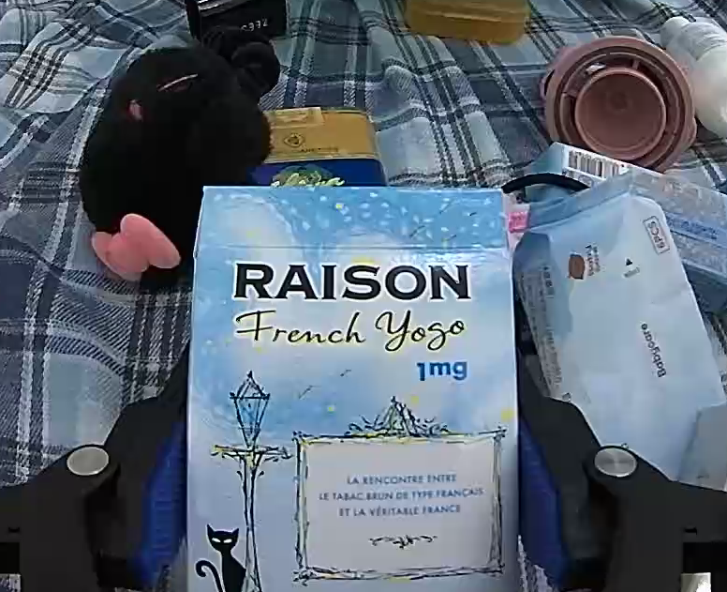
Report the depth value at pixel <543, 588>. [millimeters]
~131 mm
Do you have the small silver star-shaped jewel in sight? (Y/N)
N
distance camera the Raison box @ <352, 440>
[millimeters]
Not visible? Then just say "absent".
~91 mm
